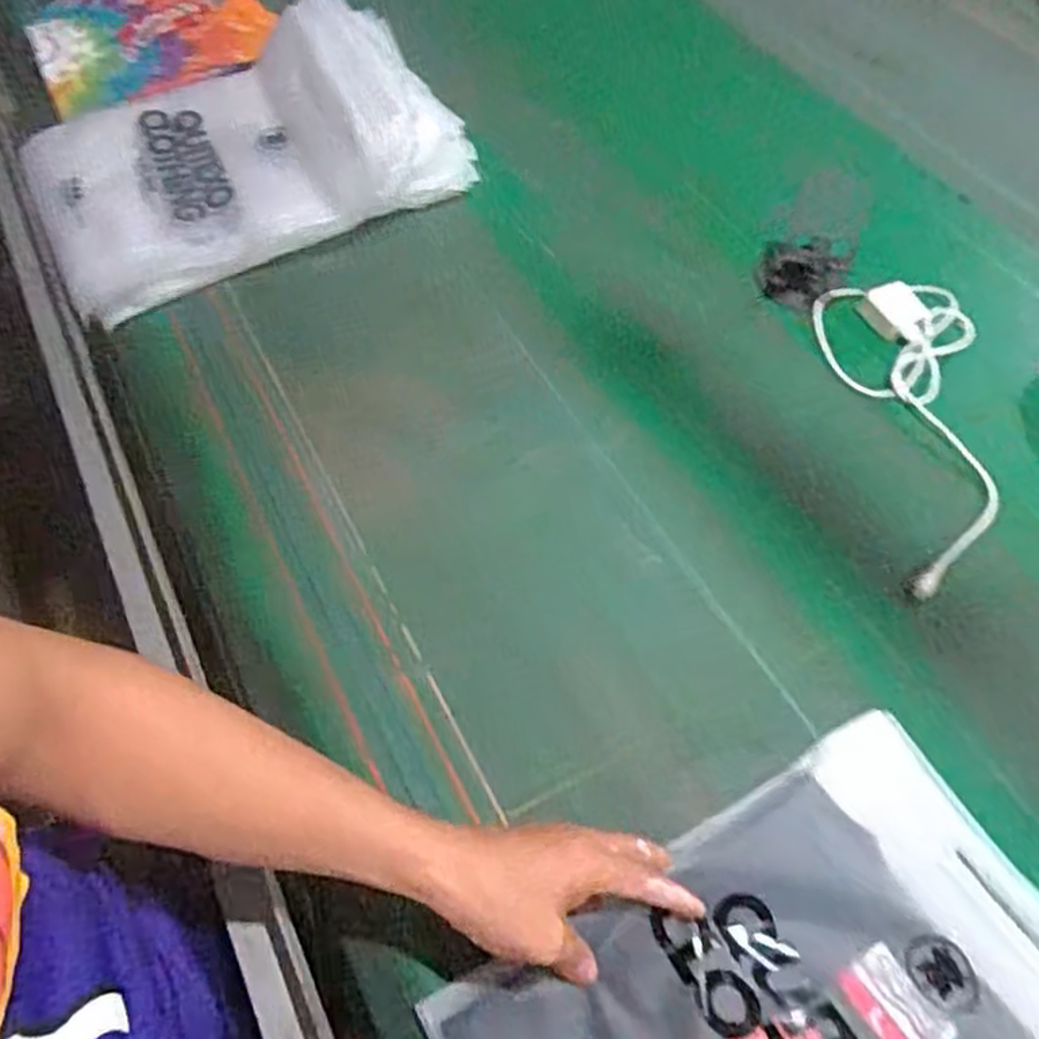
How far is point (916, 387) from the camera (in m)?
0.666
